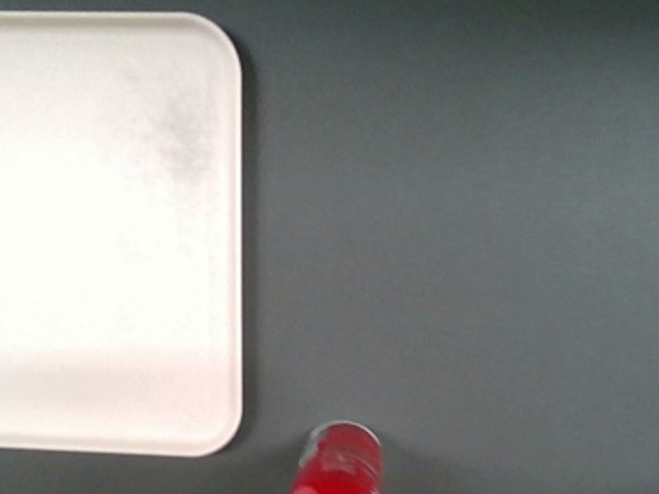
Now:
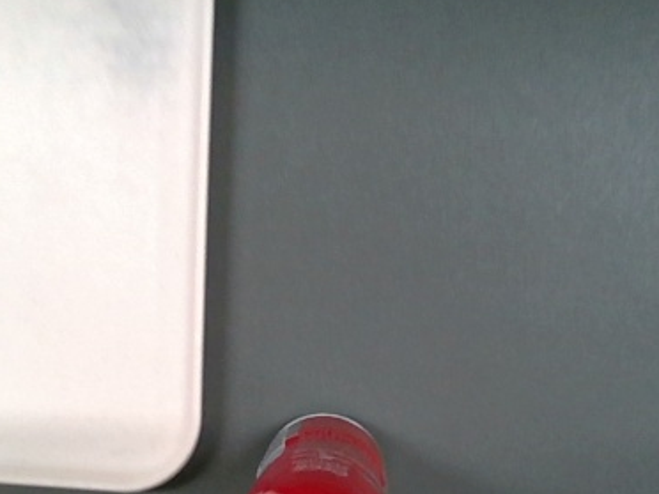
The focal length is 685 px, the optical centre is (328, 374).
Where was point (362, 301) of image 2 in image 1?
[348, 328]
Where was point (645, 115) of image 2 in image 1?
[542, 198]
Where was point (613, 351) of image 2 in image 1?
[520, 360]
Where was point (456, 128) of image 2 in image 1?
[411, 208]
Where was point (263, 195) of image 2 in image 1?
[278, 257]
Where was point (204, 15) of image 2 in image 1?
[235, 132]
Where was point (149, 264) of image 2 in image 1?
[202, 305]
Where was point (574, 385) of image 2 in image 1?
[494, 383]
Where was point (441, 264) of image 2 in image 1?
[402, 302]
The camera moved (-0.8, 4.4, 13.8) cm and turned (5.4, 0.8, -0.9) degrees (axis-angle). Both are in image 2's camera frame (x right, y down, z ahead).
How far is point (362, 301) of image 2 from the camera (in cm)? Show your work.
In image 1: (348, 328)
Lens distortion: small
With the camera's turn undone = (348, 328) rotated by (-5.4, -0.8, 0.9) degrees = (339, 393)
Parallax in y = 393 - 301 = 92 px
Pixels from centre = 393 - 374 = 19 px
Depth = (focal length × move down - pixels from centre × move ahead) / parallax = (685 × 4.4 - 19 × 13.8) / 92 = (3014 - 262.2) / 92 = 2751.8 / 92 = 29.9 cm
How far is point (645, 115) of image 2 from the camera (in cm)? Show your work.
In image 1: (542, 198)
Lens distortion: small
With the camera's turn undone = (542, 198) rotated by (-5.4, -0.8, 0.9) degrees = (530, 269)
Parallax in y = 269 - 115 = 154 px
Pixels from centre = 269 - 374 = -105 px
Depth = (focal length × move down - pixels from centre × move ahead) / parallax = (685 × 4.4 - (-105) × 13.8) / 154 = (3014 - (-1449)) / 154 = 4463 / 154 = 29.0 cm
